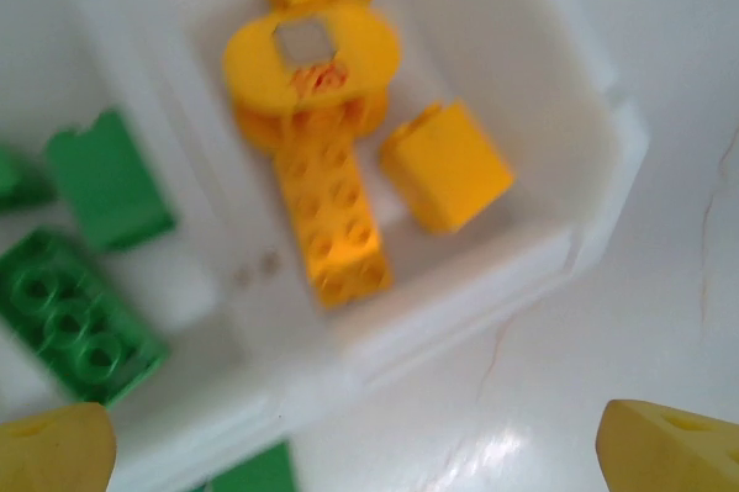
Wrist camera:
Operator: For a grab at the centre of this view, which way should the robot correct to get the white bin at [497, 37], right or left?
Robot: right
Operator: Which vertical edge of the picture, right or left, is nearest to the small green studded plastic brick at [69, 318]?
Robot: left
